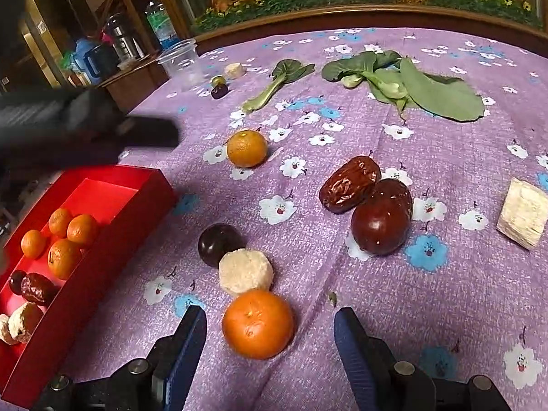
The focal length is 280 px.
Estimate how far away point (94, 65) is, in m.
1.201
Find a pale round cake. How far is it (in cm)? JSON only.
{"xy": [246, 271], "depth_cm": 14.8}
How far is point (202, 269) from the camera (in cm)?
17.7
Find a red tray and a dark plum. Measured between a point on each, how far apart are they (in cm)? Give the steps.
Red tray: pixel (100, 262), depth ≈ 18.2 cm
Dark plum: pixel (219, 244), depth ≈ 16.4 cm
Offset across the image ≈ 9.8 cm
Depth offset = 18.2 - 16.4 = 1.8 cm
Distance = √(offset across the image² + depth offset²) = √(9.8² + 1.8²) = 10.0 cm
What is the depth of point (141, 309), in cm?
17.1
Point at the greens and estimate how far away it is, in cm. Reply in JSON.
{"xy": [406, 84], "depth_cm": 23.4}
